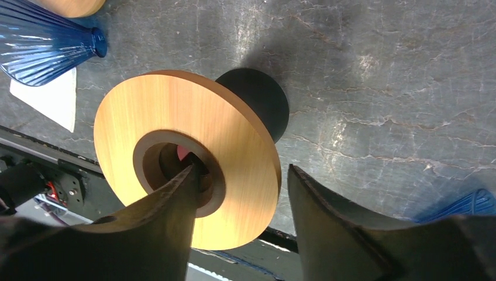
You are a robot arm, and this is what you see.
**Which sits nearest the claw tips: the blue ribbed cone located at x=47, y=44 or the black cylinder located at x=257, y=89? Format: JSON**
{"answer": "black cylinder"}

